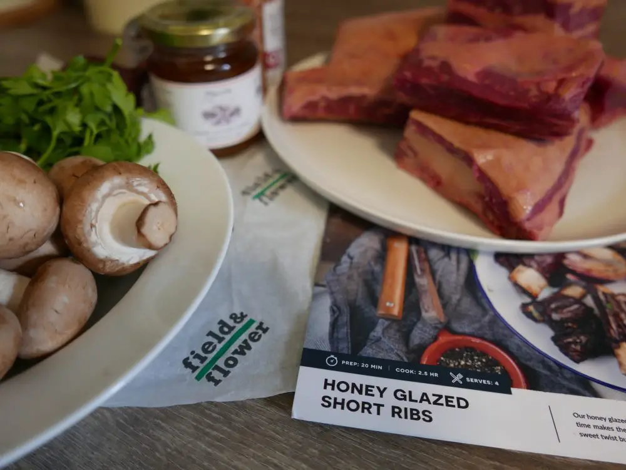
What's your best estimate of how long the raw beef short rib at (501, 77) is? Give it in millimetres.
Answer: The maximum extent of the raw beef short rib at (501, 77) is roughly 111 millimetres.
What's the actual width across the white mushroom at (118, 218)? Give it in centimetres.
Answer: The width of the white mushroom at (118, 218) is 5.0 centimetres.
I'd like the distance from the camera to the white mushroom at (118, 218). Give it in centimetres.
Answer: The distance from the camera to the white mushroom at (118, 218) is 28.6 centimetres.
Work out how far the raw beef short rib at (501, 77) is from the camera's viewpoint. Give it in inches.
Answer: The raw beef short rib at (501, 77) appears at a camera distance of 14.8 inches.
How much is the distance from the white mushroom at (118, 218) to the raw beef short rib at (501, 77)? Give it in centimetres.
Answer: The segment joining the white mushroom at (118, 218) and the raw beef short rib at (501, 77) has a length of 22.6 centimetres.
